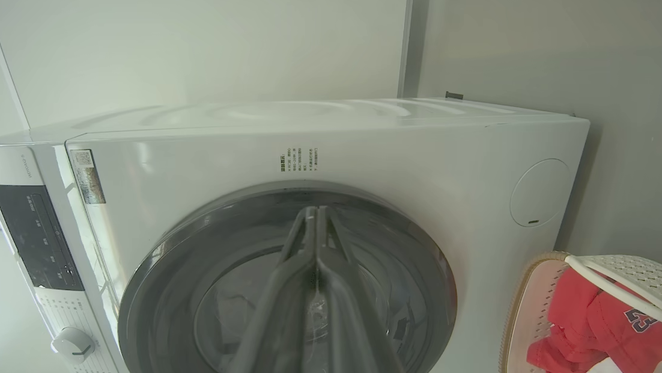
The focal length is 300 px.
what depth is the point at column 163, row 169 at 368mm
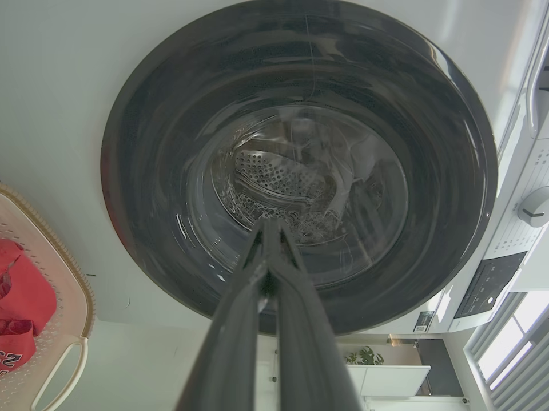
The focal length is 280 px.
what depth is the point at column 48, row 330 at 400mm
